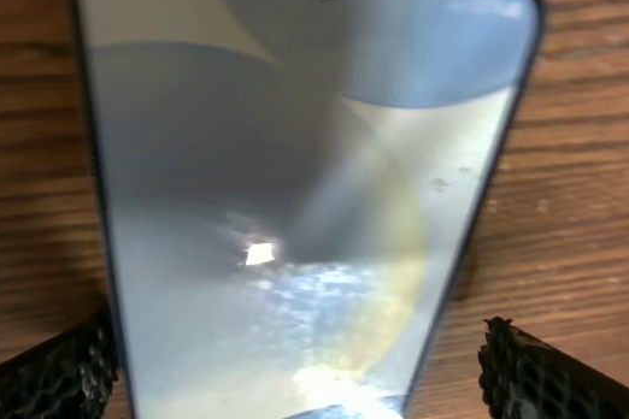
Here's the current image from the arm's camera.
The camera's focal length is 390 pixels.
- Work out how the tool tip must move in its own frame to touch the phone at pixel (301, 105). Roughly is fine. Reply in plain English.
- The displacement from the fingertips to the phone in the end-effector frame is 0.00 m right, 0.06 m up and 0.00 m forward.
